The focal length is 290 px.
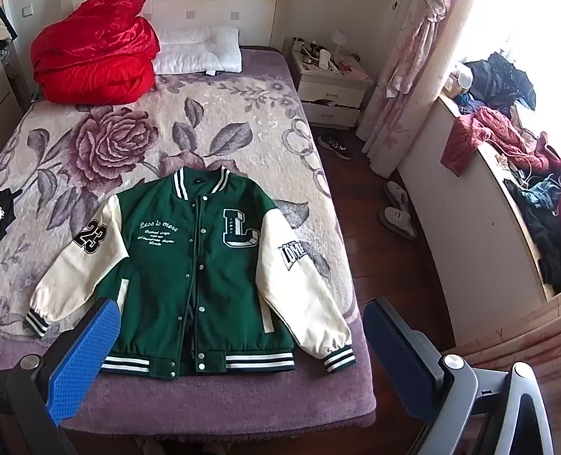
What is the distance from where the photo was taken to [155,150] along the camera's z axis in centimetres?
96.4

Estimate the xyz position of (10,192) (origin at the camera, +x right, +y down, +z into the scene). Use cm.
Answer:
(-98.4, -12.2, 70.7)

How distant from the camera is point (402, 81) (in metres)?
1.235

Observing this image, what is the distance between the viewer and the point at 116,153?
3.028 ft

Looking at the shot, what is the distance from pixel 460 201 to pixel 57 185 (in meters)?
1.711

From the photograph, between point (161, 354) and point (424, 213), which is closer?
point (161, 354)

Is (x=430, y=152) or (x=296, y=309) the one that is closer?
(x=296, y=309)

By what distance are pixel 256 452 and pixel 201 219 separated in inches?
34.95

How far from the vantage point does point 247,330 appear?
0.666 metres

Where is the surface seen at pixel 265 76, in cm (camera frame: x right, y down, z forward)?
(-5.8, -77.7, 134.7)

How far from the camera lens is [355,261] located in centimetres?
135.6

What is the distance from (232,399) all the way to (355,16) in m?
2.073

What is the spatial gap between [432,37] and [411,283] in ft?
3.967

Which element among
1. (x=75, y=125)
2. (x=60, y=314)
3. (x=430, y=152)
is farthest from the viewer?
(x=430, y=152)

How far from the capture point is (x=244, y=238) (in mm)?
820

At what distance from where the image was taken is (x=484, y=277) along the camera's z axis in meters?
1.048

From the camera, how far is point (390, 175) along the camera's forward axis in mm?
1721

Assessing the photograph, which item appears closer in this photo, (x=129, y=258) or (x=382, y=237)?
(x=129, y=258)

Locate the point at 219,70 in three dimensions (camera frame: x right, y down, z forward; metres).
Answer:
(-0.290, -0.801, 1.289)

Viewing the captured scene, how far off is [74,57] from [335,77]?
1.384 m

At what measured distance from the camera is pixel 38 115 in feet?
3.092

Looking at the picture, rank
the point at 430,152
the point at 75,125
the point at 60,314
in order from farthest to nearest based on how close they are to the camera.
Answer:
1. the point at 430,152
2. the point at 75,125
3. the point at 60,314

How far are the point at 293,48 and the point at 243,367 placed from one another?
174.5cm
